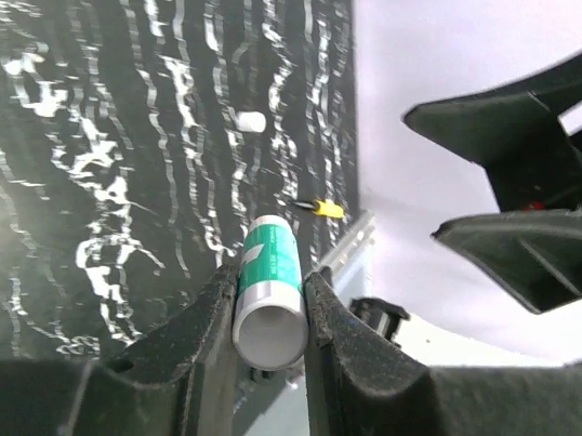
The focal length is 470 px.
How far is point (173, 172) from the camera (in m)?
0.414
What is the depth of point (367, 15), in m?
0.712
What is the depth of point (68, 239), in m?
0.330
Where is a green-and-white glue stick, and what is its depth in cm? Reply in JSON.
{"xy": [269, 281], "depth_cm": 12.5}
